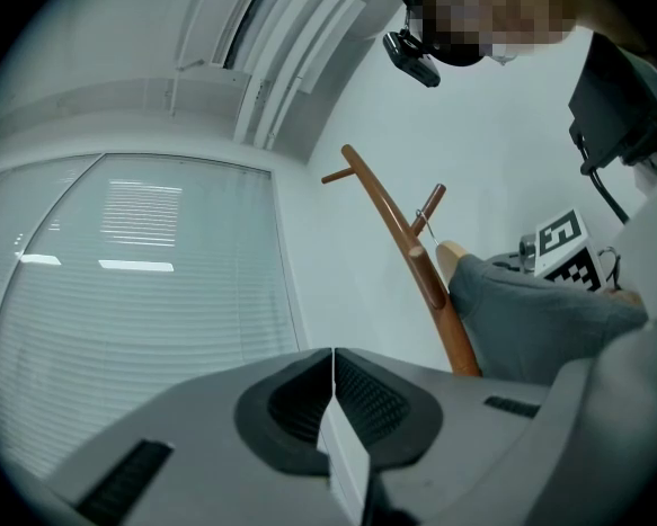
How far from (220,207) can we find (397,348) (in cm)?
83.8

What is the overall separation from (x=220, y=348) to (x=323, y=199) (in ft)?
2.65

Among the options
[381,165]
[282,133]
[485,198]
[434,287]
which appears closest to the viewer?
[434,287]

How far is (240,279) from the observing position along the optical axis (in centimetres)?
52.2

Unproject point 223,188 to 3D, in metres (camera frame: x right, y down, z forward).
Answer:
(-0.470, -0.334, 0.663)

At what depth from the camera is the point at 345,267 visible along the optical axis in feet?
2.35

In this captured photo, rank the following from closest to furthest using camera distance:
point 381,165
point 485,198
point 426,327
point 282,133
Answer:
point 485,198 → point 426,327 → point 381,165 → point 282,133

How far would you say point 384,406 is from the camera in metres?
0.06

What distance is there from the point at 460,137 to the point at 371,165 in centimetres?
35.1

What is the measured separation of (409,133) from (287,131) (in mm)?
947

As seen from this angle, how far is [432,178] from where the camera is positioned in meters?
0.43

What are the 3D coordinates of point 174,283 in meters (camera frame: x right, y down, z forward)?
(-0.472, 0.061, 0.416)

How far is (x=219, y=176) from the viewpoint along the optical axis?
68.3 centimetres

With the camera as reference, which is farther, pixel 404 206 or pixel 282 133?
pixel 282 133

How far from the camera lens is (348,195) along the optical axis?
0.74m

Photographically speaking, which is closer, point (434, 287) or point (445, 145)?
point (434, 287)

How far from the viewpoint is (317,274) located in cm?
63.9

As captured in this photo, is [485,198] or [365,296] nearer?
[485,198]

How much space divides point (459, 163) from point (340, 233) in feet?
1.72

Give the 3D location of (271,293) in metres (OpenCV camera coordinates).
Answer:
(-0.192, 0.101, 0.548)

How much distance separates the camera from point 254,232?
0.63 meters

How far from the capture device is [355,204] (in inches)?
27.84
